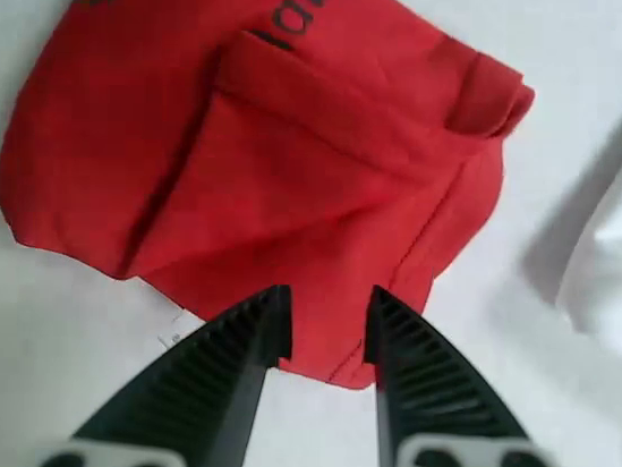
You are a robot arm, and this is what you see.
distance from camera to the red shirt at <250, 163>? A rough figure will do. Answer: around 18cm
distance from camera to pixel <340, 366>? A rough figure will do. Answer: around 20cm
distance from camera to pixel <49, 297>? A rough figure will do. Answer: around 20cm
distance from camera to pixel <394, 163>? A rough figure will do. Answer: around 18cm
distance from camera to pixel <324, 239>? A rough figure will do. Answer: around 19cm
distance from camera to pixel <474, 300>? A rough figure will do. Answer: around 22cm
